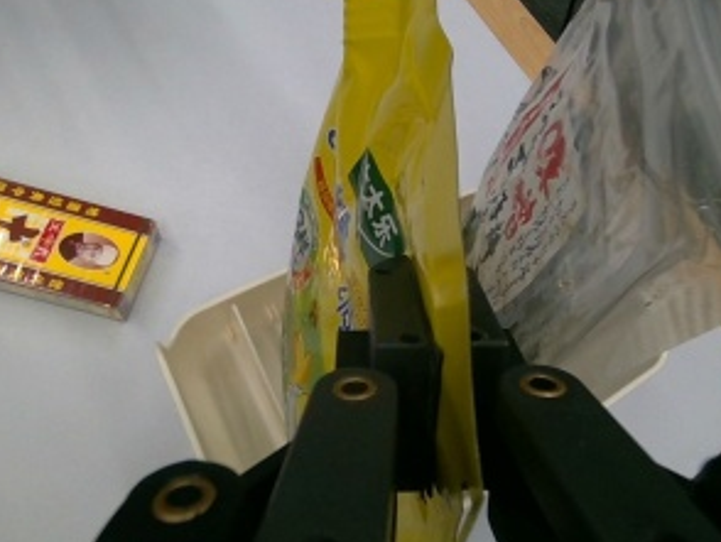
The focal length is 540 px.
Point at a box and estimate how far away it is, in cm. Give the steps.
Location: (6, 234)
Edges: (13, 290), (39, 190)
Span in the image = √((39 − 13)² + (290 − 190)²) = 103 px
True span ≈ 6.1 cm
Distance from the camera = focal length × true span ÷ span in the image = 540 × 6.1 ÷ 103 = 32.0 cm
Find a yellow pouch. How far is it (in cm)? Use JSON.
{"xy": [378, 214], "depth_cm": 11.8}
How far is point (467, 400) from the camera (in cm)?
7.5
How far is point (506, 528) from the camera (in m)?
0.07
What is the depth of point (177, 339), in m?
0.27
